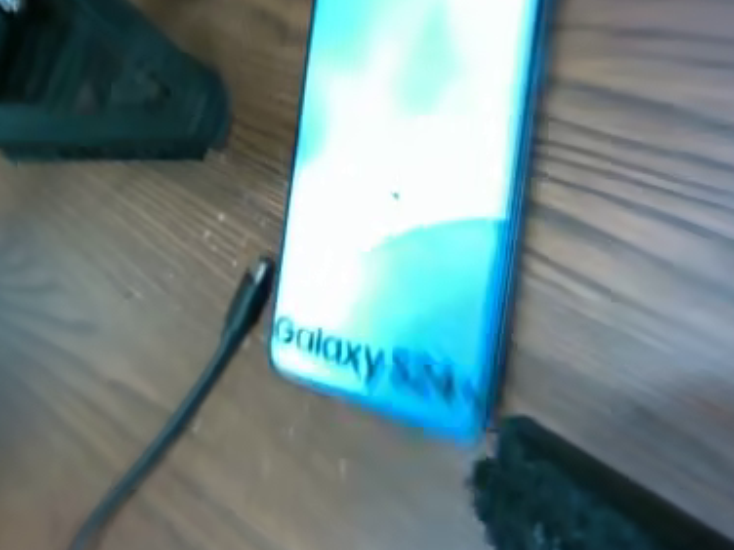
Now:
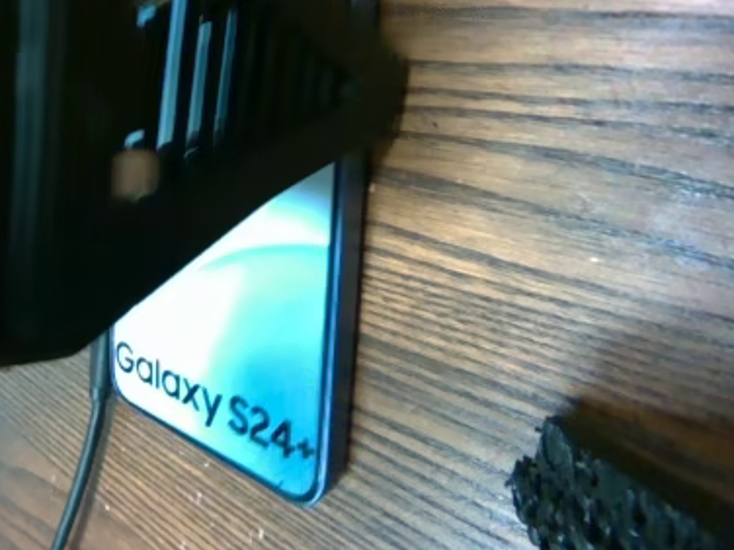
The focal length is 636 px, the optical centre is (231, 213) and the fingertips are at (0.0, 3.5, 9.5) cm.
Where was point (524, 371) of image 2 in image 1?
[613, 385]
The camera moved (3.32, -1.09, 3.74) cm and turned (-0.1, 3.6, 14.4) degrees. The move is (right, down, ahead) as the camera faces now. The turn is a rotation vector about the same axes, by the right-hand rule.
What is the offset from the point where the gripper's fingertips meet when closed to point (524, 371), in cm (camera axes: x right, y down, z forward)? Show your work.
Match in image 1: (613, 385)
Lens distortion: small
With the camera's turn undone = (613, 385) rotated by (0.1, -3.6, -14.4) degrees = (590, 286)
Parallax in y = 286 − 371 = -85 px
Pixels from centre = 286 − 213 = 73 px
Depth = (focal length × move down − pixels from centre × move ahead) / parallax = (636 × (-1.09) − 73 × 3.74) / (-85) = (-693.24 − 273.02) / (-85) = -966.26 / (-85) = 11.4 cm
Right of the camera = (x − centre x) × depth / focal length = (524 − 231) × 11.4 / 636 = 5.3 cm
Down from the camera = (y − centre y) × depth / focal length = (371 − 213) × 11.4 / 636 = 2.8 cm
From the fingertips = (right, down, depth) − fingertips = (5.3, 2.8, 11.4) − (0.0, 3.5, 9.5) = (5.3, -0.7, 1.9) cm
Between the fingers? no
